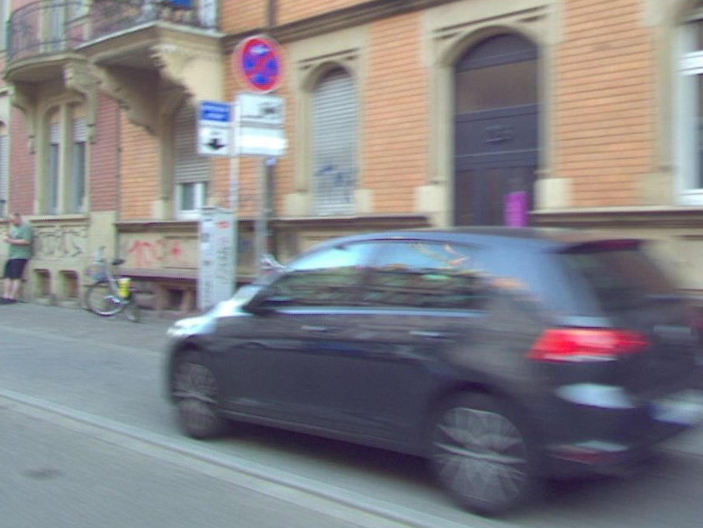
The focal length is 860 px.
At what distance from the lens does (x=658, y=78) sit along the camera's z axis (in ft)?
25.2

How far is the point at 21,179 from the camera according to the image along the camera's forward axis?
18.8 m

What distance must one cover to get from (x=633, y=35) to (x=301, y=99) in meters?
5.28

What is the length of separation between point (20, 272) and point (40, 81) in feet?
12.0

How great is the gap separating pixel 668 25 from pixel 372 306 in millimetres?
4514

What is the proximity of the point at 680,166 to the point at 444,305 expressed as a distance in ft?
13.9

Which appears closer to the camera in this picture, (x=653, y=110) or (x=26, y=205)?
(x=653, y=110)

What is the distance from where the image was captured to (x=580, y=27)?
27.3 ft

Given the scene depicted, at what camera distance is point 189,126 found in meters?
14.3

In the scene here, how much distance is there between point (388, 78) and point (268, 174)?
2612 mm

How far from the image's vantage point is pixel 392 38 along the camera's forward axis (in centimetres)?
1045

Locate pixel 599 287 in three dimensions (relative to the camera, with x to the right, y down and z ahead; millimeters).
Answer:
(1231, 117, 4161)

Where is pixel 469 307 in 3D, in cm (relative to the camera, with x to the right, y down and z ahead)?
(61, 22, 434)

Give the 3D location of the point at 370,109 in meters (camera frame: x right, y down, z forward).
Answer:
(0.25, -1.89, 10.78)

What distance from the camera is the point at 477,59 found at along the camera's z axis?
9.69 m

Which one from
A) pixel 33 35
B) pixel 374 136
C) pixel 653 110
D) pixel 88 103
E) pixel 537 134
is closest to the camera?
pixel 653 110

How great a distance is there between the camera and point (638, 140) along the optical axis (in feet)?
25.8

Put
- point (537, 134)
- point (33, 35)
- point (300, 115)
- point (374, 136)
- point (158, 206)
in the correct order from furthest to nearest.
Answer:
point (33, 35) → point (158, 206) → point (300, 115) → point (374, 136) → point (537, 134)

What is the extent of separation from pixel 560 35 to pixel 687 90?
145 centimetres

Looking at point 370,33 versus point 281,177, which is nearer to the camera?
point 370,33

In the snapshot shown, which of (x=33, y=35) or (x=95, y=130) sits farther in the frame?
(x=33, y=35)

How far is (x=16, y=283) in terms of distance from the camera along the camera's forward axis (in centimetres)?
1835

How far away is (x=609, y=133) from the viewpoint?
318 inches
